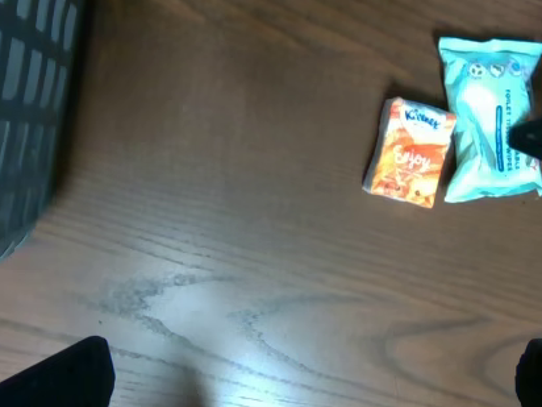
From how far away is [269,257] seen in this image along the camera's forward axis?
337mm

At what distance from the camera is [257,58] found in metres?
0.320

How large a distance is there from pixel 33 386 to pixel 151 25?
0.946 ft

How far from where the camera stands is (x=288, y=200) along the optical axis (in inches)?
13.11

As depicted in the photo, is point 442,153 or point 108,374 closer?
point 108,374

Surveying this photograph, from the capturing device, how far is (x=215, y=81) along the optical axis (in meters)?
0.321

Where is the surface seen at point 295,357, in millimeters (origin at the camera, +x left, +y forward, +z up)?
(-20, 346, -126)

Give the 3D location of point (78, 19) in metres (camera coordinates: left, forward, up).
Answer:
(0.120, 0.281, 0.116)

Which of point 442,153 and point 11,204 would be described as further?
point 442,153

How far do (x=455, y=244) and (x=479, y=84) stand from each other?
129 millimetres

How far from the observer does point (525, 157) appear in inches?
12.21

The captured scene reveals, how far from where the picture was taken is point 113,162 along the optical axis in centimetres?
32.3

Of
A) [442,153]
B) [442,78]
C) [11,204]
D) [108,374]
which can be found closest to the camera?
[108,374]

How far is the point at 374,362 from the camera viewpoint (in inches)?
13.83

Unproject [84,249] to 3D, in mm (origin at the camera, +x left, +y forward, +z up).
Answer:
(136, 328, -34)

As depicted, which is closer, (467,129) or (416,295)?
(467,129)

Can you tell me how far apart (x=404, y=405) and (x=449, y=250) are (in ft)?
0.459

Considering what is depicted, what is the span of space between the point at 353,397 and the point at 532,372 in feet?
0.976

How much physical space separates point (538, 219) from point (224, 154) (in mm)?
272

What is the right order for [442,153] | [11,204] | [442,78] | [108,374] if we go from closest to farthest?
[108,374], [11,204], [442,153], [442,78]

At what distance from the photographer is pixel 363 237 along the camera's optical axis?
340mm

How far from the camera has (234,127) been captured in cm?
32.5

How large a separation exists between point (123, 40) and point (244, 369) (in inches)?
10.39
